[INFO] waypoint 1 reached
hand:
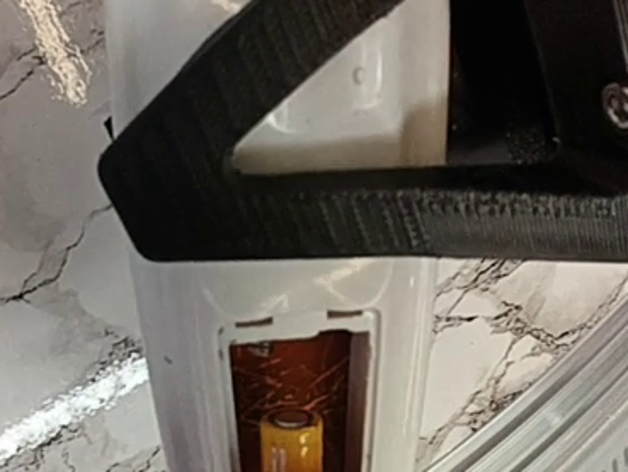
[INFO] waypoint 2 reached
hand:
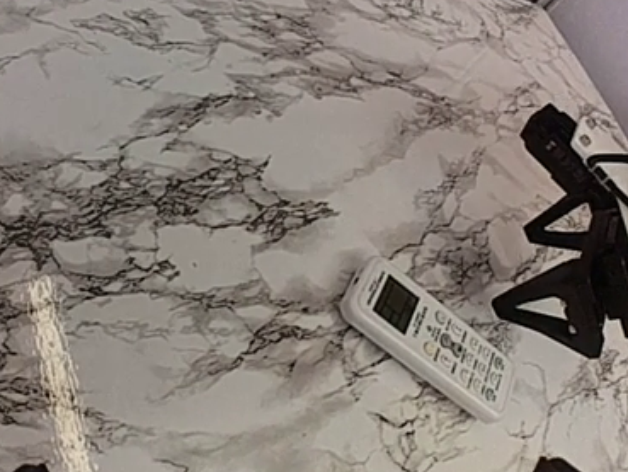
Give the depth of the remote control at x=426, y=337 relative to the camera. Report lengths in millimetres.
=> 340 mm
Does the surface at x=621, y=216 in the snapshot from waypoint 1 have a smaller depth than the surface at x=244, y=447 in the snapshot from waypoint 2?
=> Yep
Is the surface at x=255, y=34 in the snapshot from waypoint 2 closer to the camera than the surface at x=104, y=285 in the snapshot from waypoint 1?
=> Nope
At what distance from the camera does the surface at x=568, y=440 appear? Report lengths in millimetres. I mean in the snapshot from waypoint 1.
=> 274 mm
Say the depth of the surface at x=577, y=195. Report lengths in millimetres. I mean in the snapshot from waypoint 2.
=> 341 mm
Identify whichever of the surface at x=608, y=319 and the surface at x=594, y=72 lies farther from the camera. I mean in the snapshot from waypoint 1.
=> The surface at x=608, y=319
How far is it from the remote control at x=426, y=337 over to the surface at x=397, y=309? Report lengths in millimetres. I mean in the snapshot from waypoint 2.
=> 26 mm
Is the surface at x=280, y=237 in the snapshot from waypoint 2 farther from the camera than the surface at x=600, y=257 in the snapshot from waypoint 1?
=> Yep
